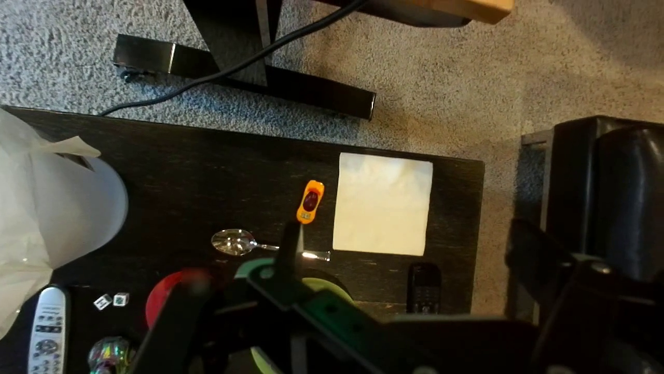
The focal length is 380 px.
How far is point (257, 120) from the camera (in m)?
1.04
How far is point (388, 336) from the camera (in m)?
0.08
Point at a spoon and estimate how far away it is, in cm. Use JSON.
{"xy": [234, 242], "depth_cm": 62.1}
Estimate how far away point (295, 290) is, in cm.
10.6
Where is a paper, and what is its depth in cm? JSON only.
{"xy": [384, 191], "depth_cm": 66.3}
